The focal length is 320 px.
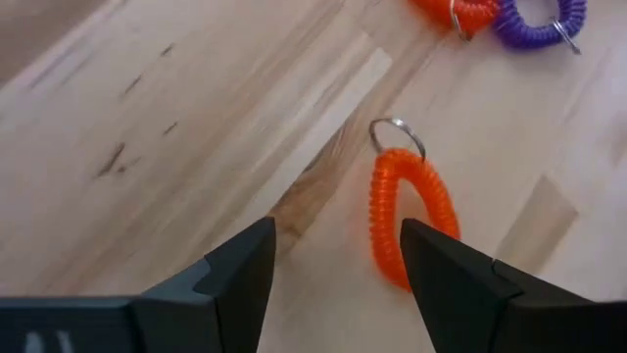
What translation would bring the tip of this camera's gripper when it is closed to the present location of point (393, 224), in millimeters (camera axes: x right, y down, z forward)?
(19, -2, 10)

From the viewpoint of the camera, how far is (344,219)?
0.410 ft

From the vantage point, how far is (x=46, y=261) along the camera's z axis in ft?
0.310

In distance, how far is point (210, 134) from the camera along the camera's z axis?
110 mm

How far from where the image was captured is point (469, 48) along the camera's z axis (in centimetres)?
14.8

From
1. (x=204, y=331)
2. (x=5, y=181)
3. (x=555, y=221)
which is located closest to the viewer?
(x=204, y=331)

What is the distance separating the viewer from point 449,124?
143 millimetres

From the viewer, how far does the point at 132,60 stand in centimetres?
10.4

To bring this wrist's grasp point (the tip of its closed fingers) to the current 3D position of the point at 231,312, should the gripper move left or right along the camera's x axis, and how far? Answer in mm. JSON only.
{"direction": "left", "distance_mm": 27}

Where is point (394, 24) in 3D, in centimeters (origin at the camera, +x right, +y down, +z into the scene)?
(3.4, -6.7, 13.5)

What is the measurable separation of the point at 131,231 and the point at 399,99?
11.3 centimetres

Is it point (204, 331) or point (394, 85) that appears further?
point (394, 85)

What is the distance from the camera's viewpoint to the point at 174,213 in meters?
0.106

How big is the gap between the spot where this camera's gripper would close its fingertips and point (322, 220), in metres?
0.015

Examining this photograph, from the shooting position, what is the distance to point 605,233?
174 mm

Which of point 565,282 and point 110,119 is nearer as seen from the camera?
point 110,119

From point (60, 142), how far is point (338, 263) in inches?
3.99

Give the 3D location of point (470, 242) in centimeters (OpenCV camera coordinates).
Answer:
(7.1, 2.9, 14.4)

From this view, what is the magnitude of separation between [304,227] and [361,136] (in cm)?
4.3

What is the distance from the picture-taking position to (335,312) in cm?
12.2

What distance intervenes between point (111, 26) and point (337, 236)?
0.106m

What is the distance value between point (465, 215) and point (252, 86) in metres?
0.108

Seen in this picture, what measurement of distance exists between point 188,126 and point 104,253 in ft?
0.159

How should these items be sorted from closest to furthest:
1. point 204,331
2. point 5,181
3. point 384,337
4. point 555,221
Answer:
point 204,331
point 5,181
point 384,337
point 555,221

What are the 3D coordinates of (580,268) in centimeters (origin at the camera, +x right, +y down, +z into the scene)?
(14.0, 4.7, 16.6)

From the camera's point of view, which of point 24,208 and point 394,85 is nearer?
point 24,208

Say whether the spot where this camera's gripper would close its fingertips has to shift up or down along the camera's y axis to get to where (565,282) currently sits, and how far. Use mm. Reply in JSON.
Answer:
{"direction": "down", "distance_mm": 34}
